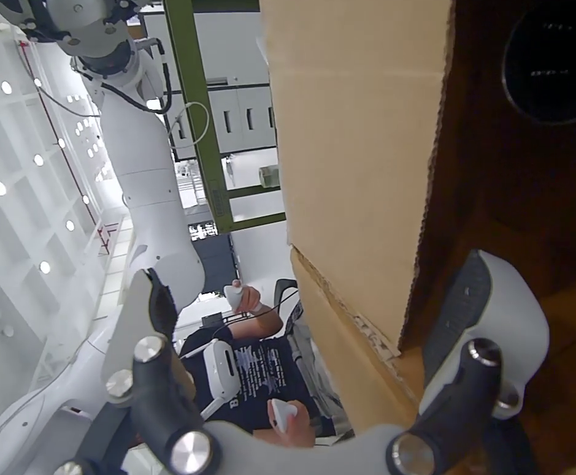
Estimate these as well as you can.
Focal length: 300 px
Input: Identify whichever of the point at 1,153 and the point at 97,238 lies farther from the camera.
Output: the point at 97,238
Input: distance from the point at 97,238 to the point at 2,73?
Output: 11.2 feet
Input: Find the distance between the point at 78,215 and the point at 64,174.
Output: 2.8 feet
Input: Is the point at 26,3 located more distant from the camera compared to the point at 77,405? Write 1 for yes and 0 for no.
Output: 0
